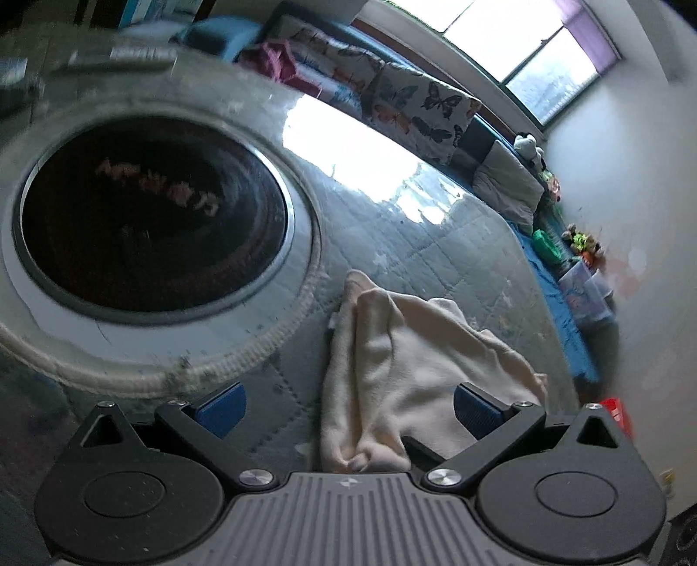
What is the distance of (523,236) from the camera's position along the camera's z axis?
185.8 centimetres

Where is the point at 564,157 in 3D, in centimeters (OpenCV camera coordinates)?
(188.7, -131.1, 216.5)

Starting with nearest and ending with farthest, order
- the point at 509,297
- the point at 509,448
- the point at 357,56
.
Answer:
the point at 509,448, the point at 509,297, the point at 357,56

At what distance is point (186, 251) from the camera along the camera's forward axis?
194mm

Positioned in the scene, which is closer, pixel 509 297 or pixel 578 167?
pixel 509 297

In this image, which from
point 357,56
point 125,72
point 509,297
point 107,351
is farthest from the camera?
point 357,56

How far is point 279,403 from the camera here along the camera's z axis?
0.176m

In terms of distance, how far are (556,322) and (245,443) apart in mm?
1715

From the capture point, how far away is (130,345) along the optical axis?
0.471 feet

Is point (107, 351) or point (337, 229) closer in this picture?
point (107, 351)

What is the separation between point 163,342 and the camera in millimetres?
157

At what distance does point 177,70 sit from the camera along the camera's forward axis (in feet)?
0.972

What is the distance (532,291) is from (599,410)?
51.4 cm

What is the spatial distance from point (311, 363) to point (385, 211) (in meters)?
0.222

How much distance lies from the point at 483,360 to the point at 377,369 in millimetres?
126

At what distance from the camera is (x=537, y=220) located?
2.099 metres

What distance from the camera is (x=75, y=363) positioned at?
116 mm

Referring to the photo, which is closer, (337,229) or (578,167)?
(337,229)

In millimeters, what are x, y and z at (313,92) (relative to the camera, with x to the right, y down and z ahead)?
(-150, -878, 1112)

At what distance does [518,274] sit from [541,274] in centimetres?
142.4

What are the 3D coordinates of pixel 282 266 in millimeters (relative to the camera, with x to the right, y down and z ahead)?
(-50, -29, 234)

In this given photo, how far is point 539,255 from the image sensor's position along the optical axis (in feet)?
6.072

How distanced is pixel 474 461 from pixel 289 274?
193mm
